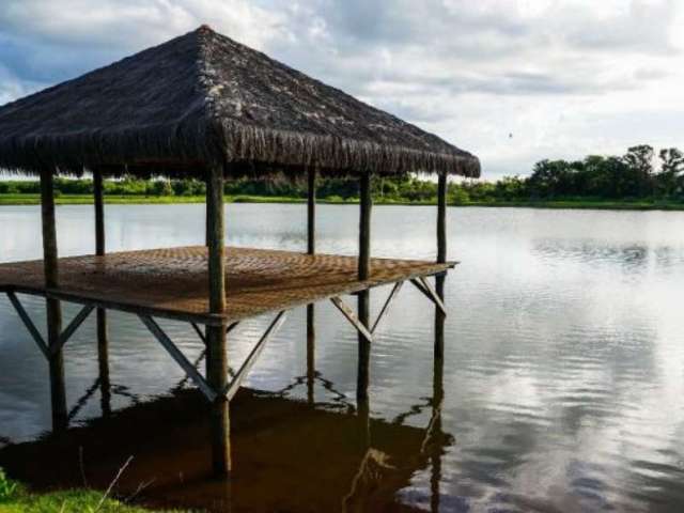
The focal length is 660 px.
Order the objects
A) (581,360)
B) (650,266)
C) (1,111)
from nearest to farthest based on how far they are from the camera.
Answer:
(1,111), (581,360), (650,266)

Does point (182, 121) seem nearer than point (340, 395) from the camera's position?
Yes

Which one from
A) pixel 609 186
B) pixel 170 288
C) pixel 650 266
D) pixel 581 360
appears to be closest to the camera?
pixel 170 288

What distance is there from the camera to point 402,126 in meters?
11.0

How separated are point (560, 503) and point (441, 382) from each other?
4298 millimetres

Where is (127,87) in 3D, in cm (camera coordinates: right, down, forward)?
(-290, -229, 886)

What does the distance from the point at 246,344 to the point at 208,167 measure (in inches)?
282

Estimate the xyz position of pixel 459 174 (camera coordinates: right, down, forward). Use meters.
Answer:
(2.02, -1.41, 11.30)

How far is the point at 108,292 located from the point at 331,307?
9.33 metres

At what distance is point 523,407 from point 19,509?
23.2 ft

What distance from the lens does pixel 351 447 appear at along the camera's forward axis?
861 centimetres

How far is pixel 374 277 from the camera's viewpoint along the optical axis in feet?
33.0

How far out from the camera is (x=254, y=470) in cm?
764

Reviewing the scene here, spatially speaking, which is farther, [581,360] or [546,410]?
[581,360]

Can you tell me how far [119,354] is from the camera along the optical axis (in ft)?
41.2

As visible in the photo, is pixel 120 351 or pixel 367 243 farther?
pixel 120 351

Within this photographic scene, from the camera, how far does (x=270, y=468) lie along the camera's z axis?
775 cm

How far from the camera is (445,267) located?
11.7 metres

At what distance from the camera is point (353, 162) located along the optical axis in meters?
8.48

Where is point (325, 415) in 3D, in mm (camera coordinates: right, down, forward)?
(-248, 2375, 9812)

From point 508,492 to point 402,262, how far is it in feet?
17.8

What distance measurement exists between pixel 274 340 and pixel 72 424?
5.37m

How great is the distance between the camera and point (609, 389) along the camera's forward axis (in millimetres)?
11008
